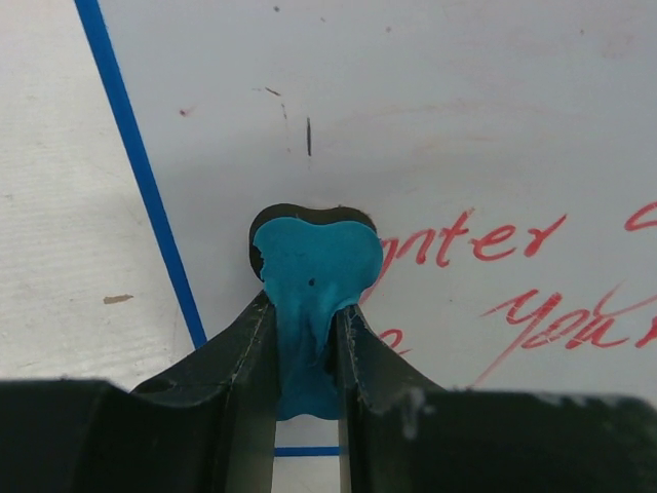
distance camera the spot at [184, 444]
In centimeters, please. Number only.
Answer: 3.9
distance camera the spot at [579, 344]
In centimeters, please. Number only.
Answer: 15.9
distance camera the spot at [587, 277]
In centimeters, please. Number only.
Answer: 14.5
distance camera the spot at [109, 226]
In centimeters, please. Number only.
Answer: 21.7
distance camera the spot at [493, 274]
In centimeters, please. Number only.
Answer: 14.5
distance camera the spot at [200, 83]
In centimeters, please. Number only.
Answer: 11.9
